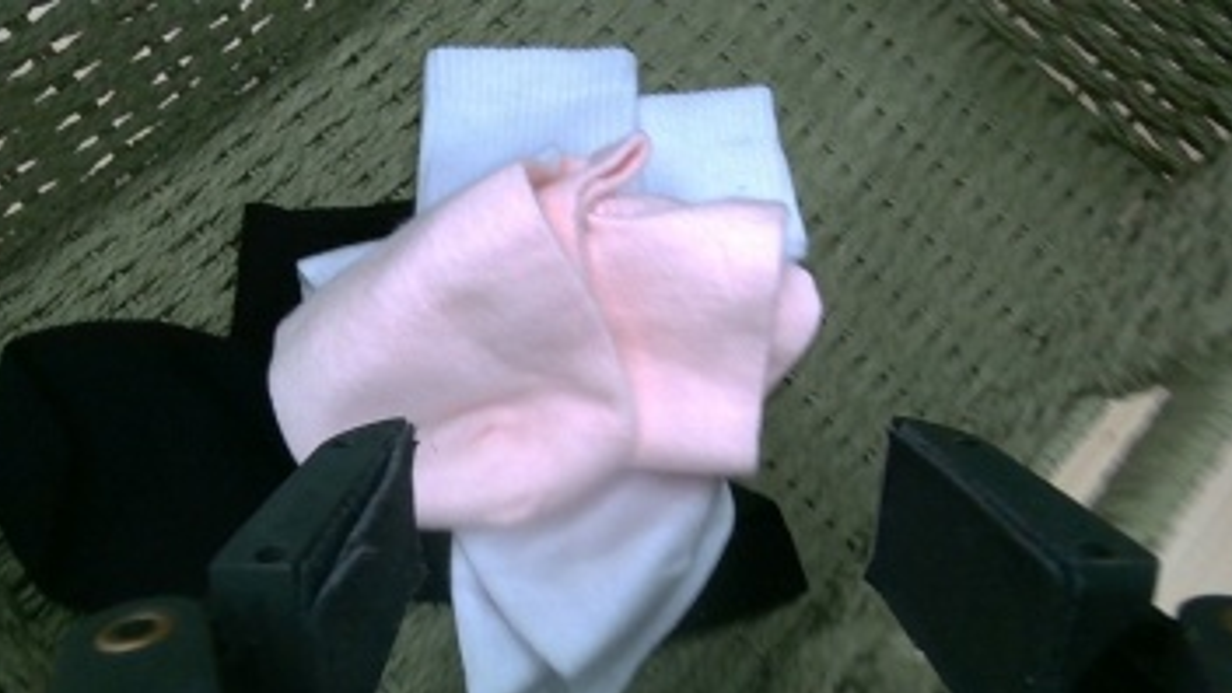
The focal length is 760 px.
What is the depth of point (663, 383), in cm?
18.5
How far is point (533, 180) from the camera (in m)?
0.179
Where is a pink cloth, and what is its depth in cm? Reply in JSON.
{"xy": [575, 323], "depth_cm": 17.4}
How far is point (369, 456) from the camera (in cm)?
8.8
